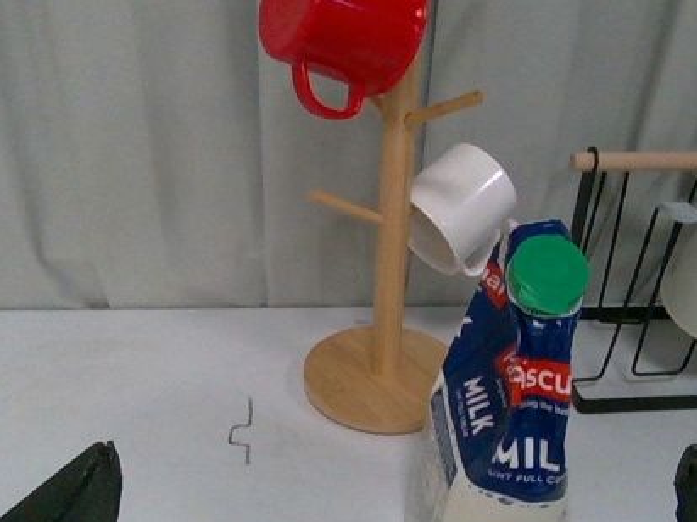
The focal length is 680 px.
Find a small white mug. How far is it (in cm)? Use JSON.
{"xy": [463, 202], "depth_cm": 44.4}
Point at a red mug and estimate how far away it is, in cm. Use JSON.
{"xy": [341, 5], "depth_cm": 33.3}
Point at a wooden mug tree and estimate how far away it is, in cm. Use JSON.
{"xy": [379, 349], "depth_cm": 50.1}
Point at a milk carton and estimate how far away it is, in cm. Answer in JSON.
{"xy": [497, 451], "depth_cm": 27.4}
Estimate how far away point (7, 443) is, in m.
0.47
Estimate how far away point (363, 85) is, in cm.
37.2
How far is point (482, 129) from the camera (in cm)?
50.2
